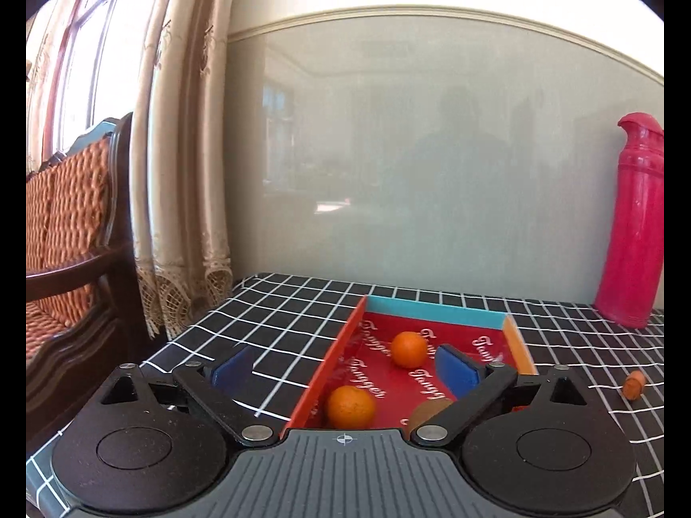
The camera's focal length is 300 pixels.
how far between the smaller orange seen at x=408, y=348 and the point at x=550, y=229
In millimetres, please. 396 millimeters or so.
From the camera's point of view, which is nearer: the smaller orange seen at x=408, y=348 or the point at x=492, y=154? The closer one is the smaller orange seen at x=408, y=348.
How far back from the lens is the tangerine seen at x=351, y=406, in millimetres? 202 millimeters, roughly.
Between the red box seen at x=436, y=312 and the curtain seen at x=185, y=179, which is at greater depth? The farther one is the curtain.
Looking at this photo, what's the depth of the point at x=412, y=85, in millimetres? I'd estimate 450 millimeters.
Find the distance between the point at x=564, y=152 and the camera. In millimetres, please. Estimated at 406 millimeters.
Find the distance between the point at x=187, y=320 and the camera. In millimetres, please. That's 550 millimeters.
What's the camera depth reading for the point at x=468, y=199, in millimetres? 488 millimeters.
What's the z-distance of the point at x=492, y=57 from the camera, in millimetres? Looks like 388 millimeters.
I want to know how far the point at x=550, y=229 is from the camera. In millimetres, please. Estimated at 456 millimeters.
